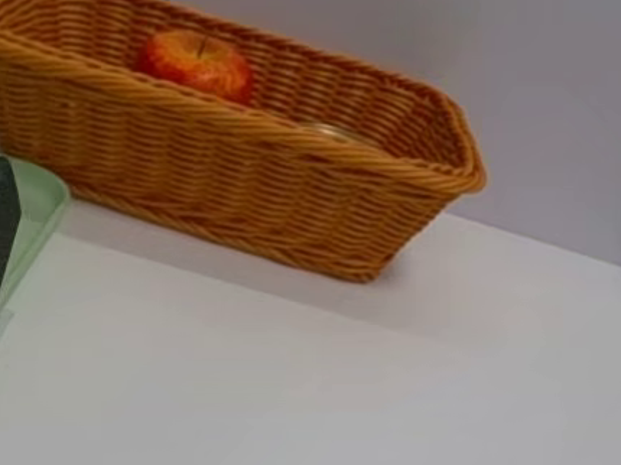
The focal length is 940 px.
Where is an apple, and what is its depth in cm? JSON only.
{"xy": [192, 59], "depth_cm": 56.6}
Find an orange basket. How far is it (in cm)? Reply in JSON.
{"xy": [250, 175], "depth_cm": 49.9}
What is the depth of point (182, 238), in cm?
52.4
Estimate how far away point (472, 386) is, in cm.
47.6
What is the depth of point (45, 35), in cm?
60.3
